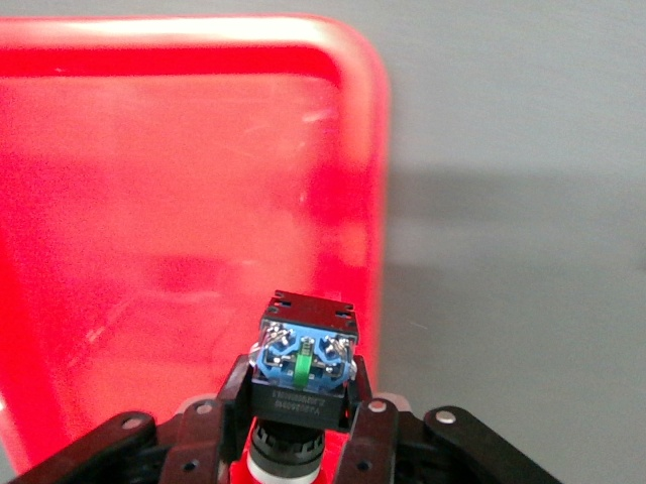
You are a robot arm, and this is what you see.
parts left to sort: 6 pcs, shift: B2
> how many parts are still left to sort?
6 pcs
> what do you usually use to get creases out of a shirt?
An iron
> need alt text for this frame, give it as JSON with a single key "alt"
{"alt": "Black robot gripper holding a small blue and black electrical part over a red plastic tray on a grey surface"}
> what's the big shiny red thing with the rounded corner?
A plastic tray
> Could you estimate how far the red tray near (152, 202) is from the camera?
About 24.9 centimetres
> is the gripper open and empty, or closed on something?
It's closed on a small electrical part.
